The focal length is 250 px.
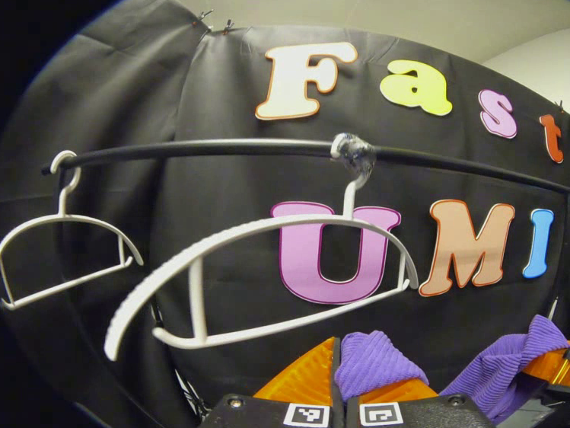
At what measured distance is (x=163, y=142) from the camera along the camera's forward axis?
0.526m

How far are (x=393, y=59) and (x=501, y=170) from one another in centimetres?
58.1

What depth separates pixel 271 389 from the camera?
0.254 ft

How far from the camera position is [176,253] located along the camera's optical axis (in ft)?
1.841

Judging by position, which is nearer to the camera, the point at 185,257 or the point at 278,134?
the point at 185,257

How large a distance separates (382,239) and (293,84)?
511 millimetres

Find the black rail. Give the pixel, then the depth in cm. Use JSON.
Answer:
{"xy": [222, 148], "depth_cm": 21.0}

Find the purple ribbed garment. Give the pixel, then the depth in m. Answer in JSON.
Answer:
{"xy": [374, 360], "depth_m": 0.092}

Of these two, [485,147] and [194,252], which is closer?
[194,252]

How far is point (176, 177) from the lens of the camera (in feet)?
1.862

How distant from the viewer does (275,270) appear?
1.867 feet

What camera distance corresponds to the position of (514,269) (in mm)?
460

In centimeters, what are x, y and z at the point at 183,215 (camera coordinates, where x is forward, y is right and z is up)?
(56.6, -25.5, 0.0)

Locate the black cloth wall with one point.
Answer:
[109, 86]

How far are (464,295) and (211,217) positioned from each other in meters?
0.699

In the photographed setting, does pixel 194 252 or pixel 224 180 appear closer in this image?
pixel 194 252

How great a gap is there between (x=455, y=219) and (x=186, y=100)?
795mm

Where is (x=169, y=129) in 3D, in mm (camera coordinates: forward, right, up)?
(537, -307, 241)

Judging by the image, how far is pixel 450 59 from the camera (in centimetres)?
52.4

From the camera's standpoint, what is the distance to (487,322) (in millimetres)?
466
